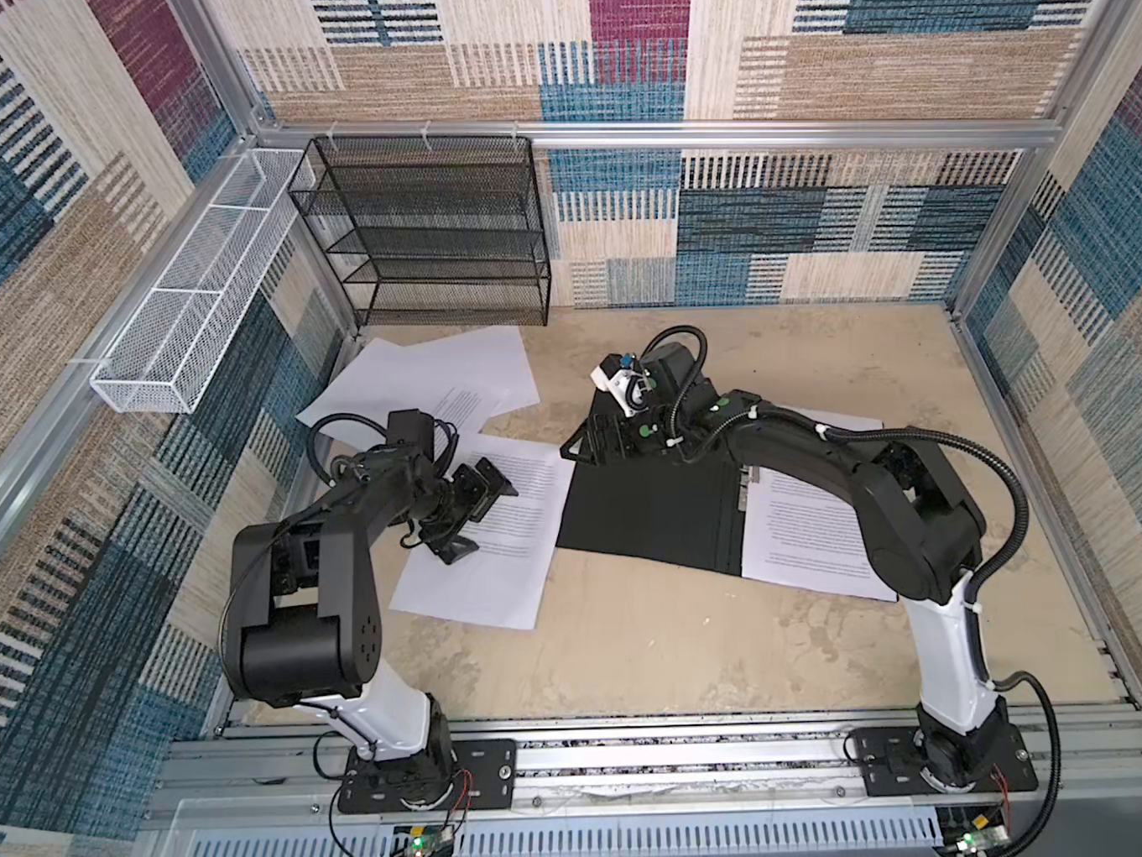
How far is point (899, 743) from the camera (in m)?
0.771
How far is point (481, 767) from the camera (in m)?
0.749
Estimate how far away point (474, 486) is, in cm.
85.2
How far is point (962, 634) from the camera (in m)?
0.590
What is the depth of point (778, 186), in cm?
107.6
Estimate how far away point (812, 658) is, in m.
0.834
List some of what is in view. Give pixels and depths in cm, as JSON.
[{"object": "white wire mesh basket", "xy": [167, 359], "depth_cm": 71.5}, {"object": "black wire mesh shelf", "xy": [414, 231], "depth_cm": 112.1}]
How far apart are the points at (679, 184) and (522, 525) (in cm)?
61.0
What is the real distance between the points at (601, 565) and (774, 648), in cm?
26.0
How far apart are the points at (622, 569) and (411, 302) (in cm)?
67.2
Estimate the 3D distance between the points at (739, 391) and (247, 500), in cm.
73.6
